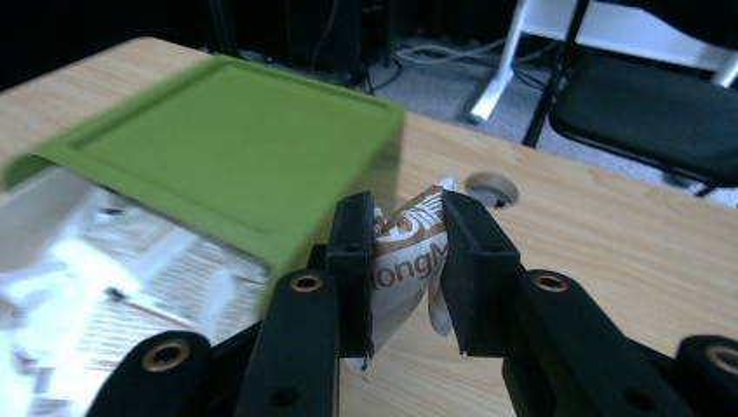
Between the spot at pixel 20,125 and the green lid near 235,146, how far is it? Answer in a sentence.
The segment joining the green lid near 235,146 and the spot at pixel 20,125 has a length of 0.377 metres.

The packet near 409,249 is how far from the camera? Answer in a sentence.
The packet near 409,249 sits 0.090 metres from the camera.

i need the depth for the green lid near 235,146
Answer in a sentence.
By my estimate, the green lid near 235,146 is 0.185 metres from the camera.

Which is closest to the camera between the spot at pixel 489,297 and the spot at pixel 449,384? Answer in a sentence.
Comparing the spot at pixel 489,297 with the spot at pixel 449,384, the nearer to the camera is the spot at pixel 489,297.

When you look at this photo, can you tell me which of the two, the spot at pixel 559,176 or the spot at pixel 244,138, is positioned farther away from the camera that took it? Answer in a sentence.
Comparing the spot at pixel 244,138 and the spot at pixel 559,176, the more distant object is the spot at pixel 559,176.

